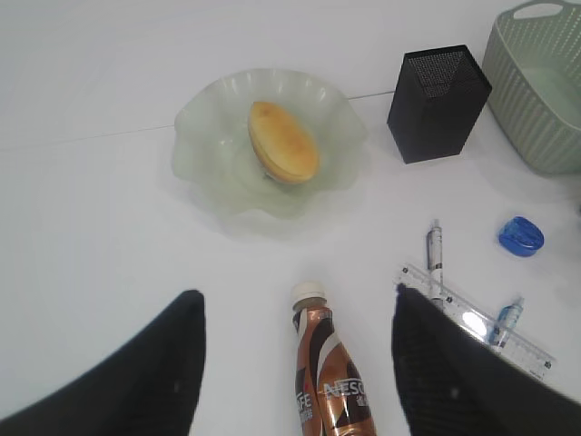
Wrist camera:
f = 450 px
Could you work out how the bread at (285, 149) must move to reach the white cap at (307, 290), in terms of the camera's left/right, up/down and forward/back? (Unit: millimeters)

right 21 millimeters; down 139 millimeters; back 61 millimeters

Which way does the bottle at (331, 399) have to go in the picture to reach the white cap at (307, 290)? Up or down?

up

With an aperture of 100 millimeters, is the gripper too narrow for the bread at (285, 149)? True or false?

false

